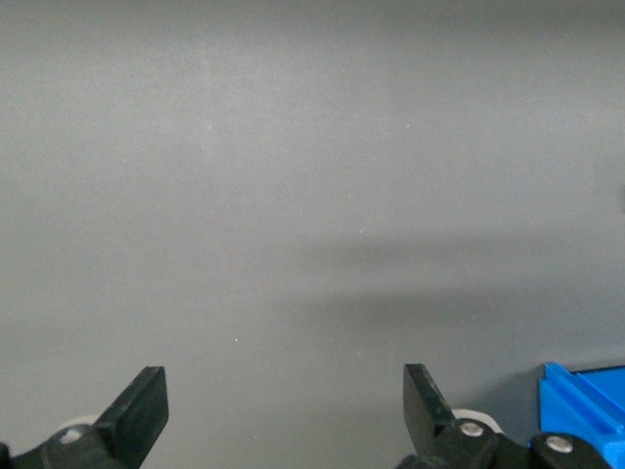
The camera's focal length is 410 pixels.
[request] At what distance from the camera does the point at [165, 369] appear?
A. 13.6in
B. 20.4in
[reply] B
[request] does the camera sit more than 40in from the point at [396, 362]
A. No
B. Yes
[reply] A
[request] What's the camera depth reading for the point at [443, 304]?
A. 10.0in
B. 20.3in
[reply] B
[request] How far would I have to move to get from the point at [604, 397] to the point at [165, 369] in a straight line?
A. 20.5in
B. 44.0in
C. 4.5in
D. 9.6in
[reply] A
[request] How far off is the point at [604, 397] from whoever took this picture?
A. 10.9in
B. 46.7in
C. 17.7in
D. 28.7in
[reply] C
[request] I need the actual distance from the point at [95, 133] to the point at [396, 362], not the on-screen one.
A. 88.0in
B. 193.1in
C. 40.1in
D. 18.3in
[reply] D
